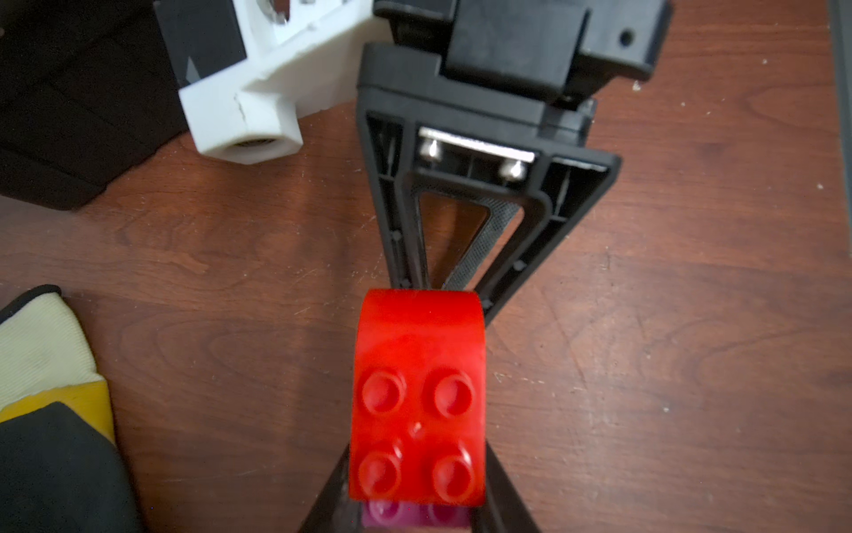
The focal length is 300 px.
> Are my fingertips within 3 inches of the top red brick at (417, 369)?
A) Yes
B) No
A
